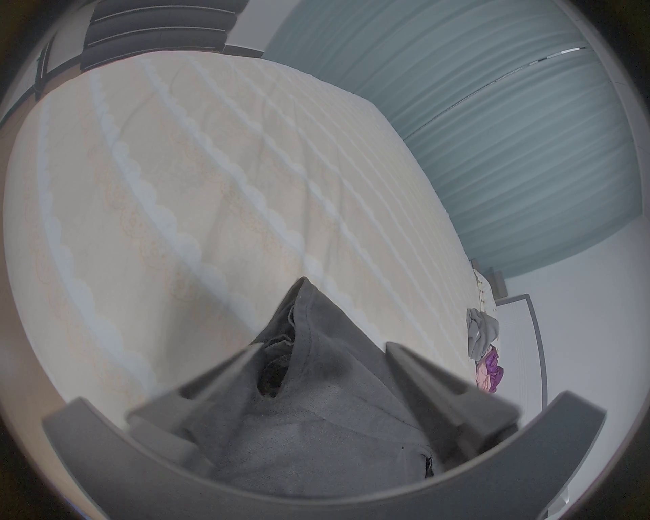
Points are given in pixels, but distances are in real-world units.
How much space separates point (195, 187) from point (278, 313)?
0.124m

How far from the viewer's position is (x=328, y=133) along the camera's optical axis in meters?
0.288

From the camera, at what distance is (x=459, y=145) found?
3.167ft

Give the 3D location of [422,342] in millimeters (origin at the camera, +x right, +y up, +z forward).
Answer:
(175, -148, 271)

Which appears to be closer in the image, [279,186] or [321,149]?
[279,186]

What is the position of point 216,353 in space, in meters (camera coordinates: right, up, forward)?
(-0.072, -0.062, 0.097)

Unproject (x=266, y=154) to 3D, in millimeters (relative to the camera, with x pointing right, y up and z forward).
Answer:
(-66, 121, 177)

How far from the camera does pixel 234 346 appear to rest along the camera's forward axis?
0.349 ft

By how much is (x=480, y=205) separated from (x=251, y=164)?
1.734 m

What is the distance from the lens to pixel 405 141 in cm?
115.2

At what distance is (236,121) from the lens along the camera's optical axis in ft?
0.534

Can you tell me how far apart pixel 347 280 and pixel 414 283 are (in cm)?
18.8

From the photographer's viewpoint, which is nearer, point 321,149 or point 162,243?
point 162,243

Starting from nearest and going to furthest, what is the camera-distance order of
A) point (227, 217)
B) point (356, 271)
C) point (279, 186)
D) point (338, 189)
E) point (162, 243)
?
point (162, 243) → point (227, 217) → point (279, 186) → point (356, 271) → point (338, 189)

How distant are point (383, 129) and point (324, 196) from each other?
29.10 inches

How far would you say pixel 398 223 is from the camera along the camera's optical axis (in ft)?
1.136

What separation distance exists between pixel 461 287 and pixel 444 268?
24.6 cm

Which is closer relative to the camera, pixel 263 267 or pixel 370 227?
pixel 263 267

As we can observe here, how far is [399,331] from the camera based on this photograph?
23.4cm

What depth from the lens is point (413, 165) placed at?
790mm

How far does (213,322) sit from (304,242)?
0.108m

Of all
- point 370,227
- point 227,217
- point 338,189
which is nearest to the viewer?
point 227,217

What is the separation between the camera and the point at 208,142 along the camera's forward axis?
0.133 meters
